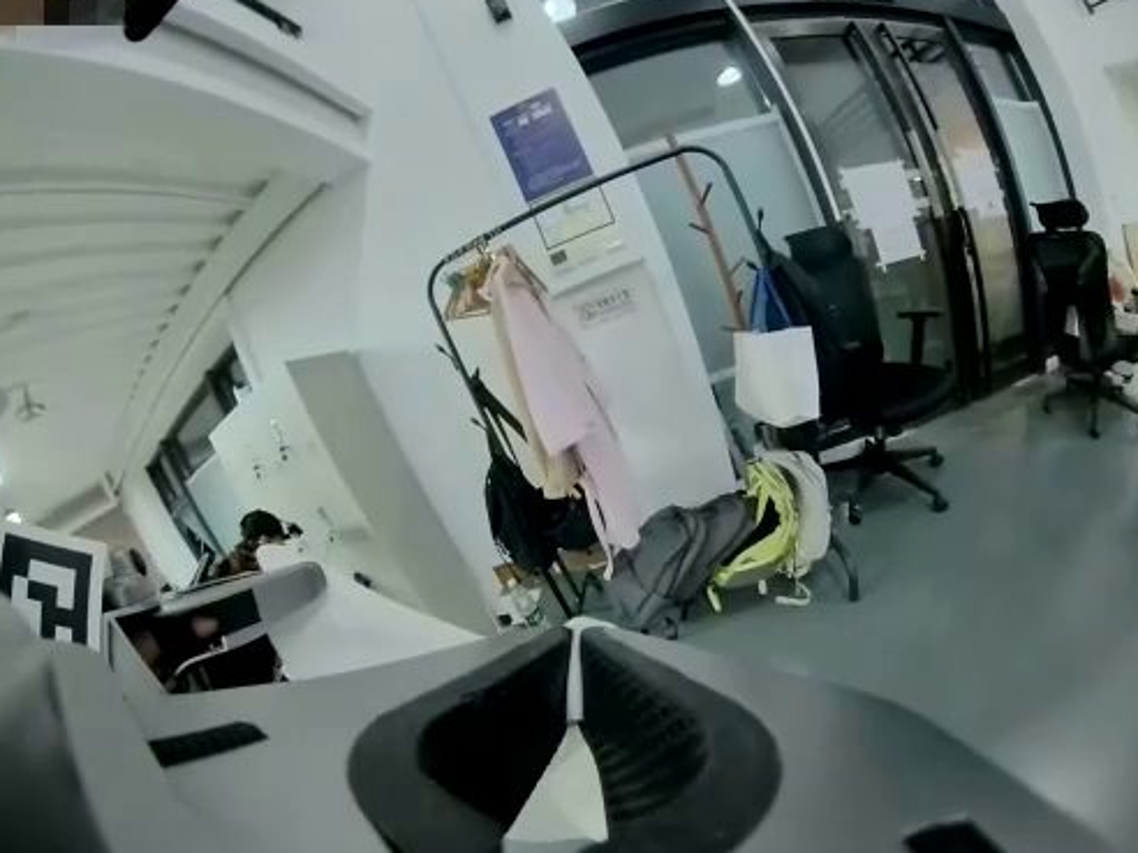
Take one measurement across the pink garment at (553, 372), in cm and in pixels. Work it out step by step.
Real size ≈ 101.0 cm
Opposite edges: (507, 256), (625, 550)
Apparent size = √((625 - 507)² + (550 - 256)²) = 317 px
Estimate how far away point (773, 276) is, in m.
0.882
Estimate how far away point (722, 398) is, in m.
1.805
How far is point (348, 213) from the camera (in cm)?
133.1
